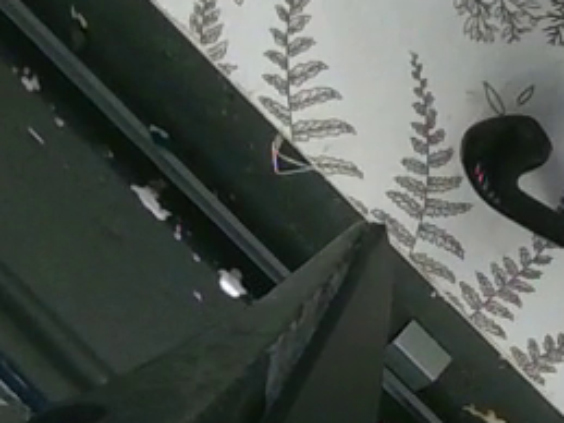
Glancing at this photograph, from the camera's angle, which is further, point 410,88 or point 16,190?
point 16,190

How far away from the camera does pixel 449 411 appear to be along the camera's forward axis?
217 millimetres

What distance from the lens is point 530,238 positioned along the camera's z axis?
197 mm

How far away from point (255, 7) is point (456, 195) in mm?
59

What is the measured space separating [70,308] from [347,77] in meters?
0.089

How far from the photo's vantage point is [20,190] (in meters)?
0.239

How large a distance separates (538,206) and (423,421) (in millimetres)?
61

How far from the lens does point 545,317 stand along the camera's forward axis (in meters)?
0.201

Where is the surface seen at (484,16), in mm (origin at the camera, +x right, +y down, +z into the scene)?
(41, -40, 188)

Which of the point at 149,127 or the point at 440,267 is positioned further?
the point at 149,127

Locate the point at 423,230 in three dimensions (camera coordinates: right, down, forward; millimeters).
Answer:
(31, 4, 206)

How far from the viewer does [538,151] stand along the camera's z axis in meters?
0.189

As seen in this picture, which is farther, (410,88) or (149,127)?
(149,127)

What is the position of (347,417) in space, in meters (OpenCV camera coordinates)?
(0.008, 0.024, 0.116)

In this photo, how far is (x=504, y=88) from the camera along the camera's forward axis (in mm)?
190

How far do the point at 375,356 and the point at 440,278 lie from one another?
7.7cm

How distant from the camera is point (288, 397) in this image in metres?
0.089

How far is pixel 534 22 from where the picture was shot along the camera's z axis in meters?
0.184

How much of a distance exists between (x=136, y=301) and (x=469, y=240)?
0.081 meters

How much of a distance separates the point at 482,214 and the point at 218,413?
0.426 ft

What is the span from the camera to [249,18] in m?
0.207
